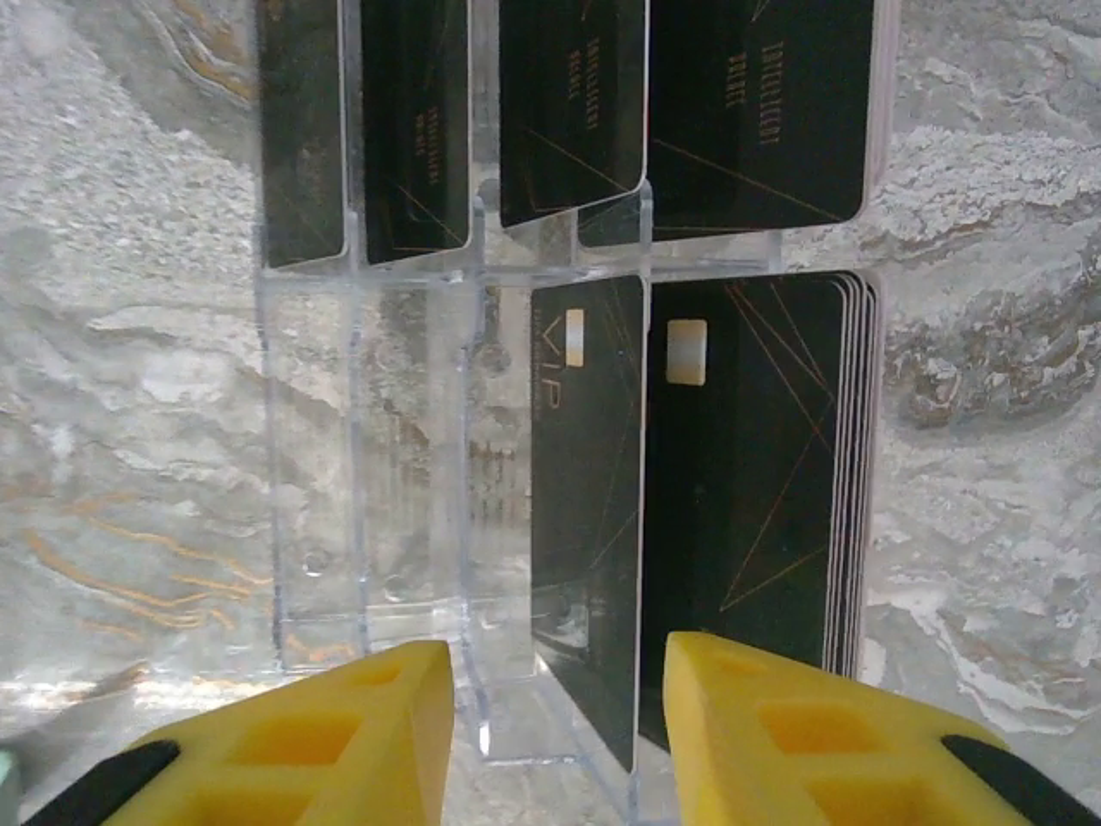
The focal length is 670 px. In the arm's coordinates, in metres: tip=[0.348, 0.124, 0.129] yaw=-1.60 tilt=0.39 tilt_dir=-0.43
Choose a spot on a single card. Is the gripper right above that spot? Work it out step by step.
Single card: at (585, 568)
Where the gripper would land: (498, 499)
Offset right in the image: about 0.011 m
Offset up in the image: about 0.003 m
Image right, in the arm's axes = (cos(yaw), sin(yaw)) = (cos(-1.60), sin(-1.60)) = (-0.029, -1.000)
Image up, in the arm's axes = (-sin(yaw), cos(yaw)) = (1.000, -0.029)
Move = offset right * image right + offset up * image up = 0.011 * (-0.029, -1.000) + 0.003 * (1.000, -0.029) = (0.003, -0.011) m
New position = tip + move = (0.348, 0.124) + (0.003, -0.011) = (0.351, 0.113) m
Length of the move = sqrt(0.003^2 + (-0.011)^2) = 0.011 m
Lined up (within 0.02 m)? 0.011 < 0.02, so yes
